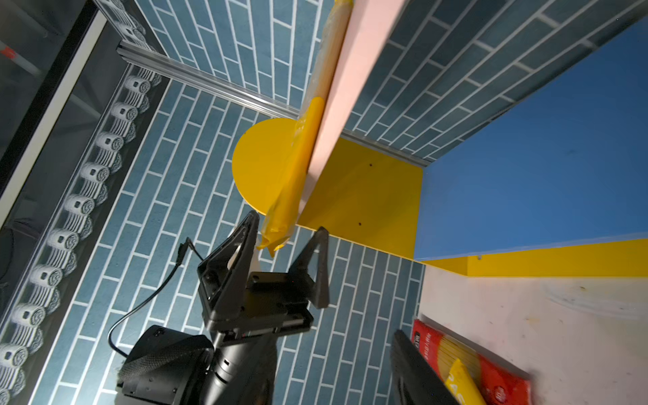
depth at the surface at [489, 116] ... 49.9 cm
the surface at [372, 175] depth estimate ... 49.6 cm
viewer distance to the surface at [474, 142] ... 39.4 cm
